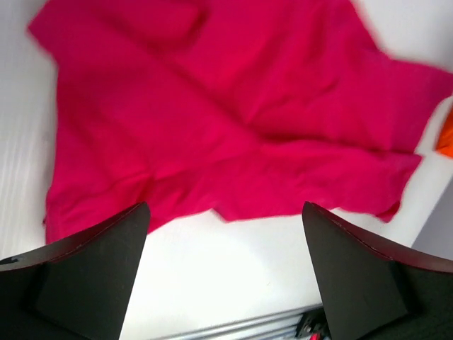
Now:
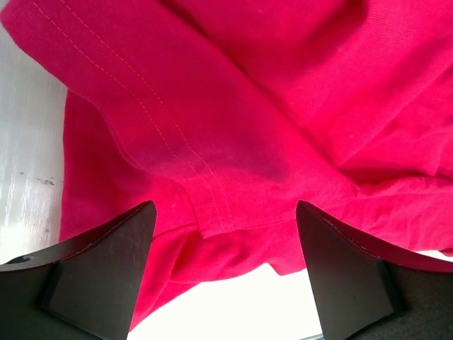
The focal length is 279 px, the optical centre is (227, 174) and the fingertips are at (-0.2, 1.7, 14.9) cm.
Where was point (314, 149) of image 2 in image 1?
[225, 111]
